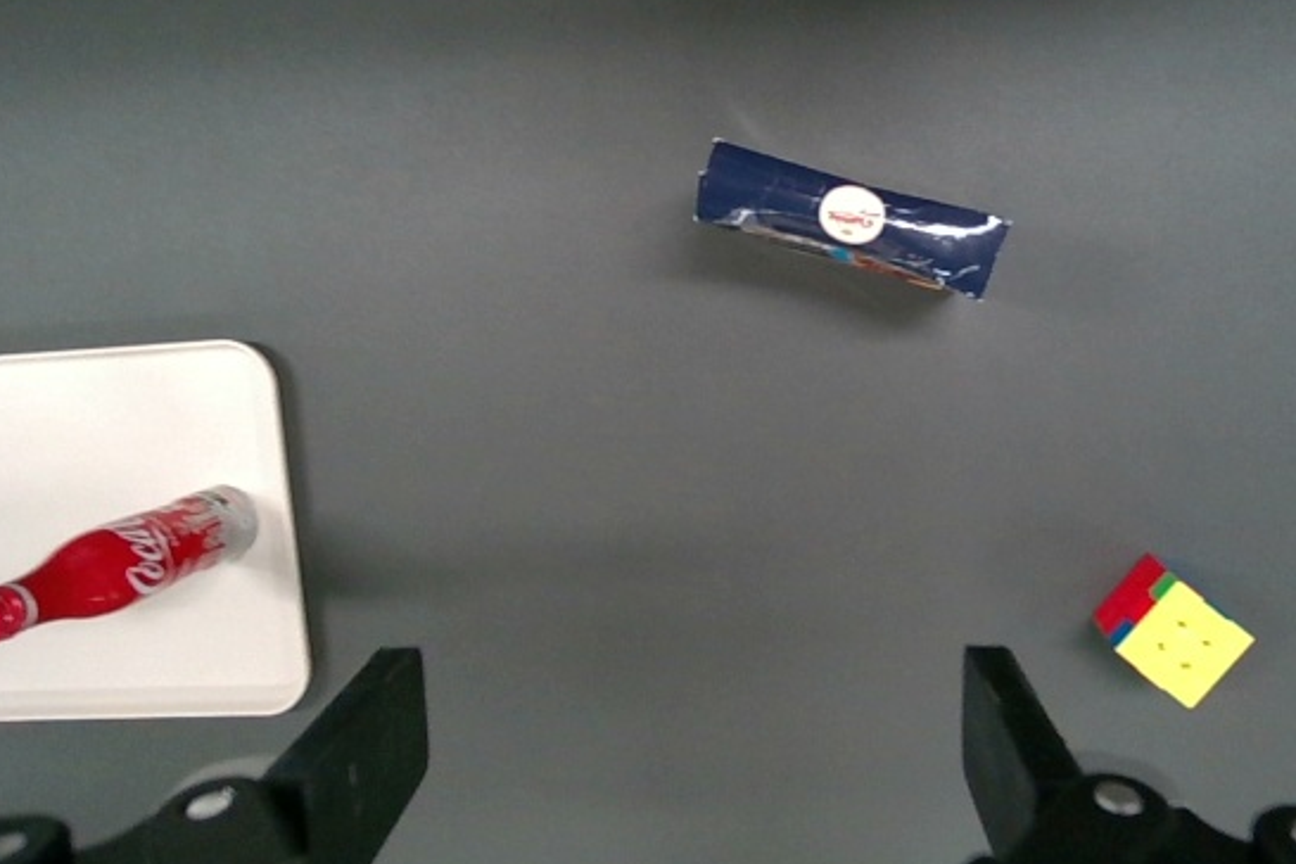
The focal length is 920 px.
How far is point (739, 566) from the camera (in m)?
0.609
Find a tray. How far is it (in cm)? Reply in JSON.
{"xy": [115, 421], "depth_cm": 64.6}
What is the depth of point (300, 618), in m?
0.639
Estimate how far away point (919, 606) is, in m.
0.600
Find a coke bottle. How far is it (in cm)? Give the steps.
Location: (105, 570)
Edges: (94, 531), (124, 606)
Apparent size = √((124 - 94)² + (606 - 531)²) = 81 px
Actual size ≈ 4.8 cm
Distance = focal length · actual size / apparent size = 920 · 4.8 / 81 = 54.5 cm
